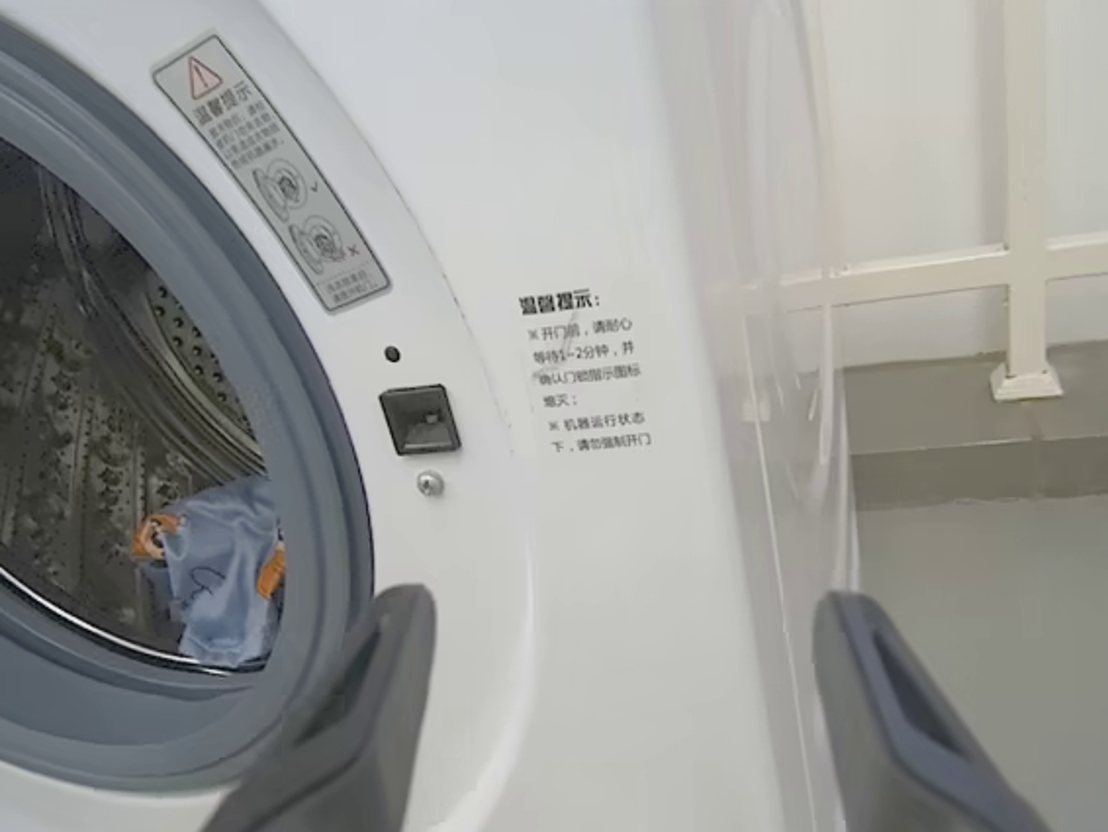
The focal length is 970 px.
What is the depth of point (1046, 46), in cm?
92.7
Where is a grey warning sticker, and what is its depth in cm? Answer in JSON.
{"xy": [208, 85], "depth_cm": 26.1}
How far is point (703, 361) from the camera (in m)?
0.250
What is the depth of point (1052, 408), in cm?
103.9
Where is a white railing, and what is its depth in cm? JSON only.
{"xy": [895, 280], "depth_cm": 100.0}
